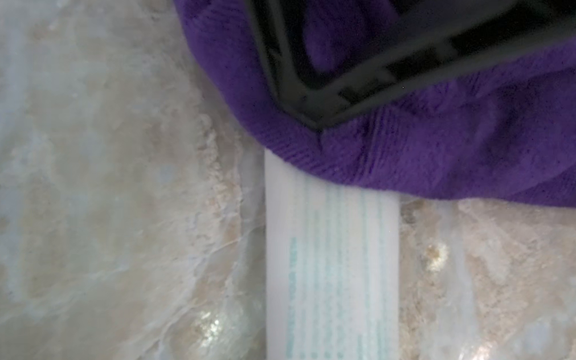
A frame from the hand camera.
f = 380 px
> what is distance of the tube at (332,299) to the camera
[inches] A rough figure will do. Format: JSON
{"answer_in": 3}
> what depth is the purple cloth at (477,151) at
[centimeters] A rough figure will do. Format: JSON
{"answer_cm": 10}
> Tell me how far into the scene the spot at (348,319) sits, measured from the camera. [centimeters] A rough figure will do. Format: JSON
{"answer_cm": 8}
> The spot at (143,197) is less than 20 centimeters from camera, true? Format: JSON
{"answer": true}
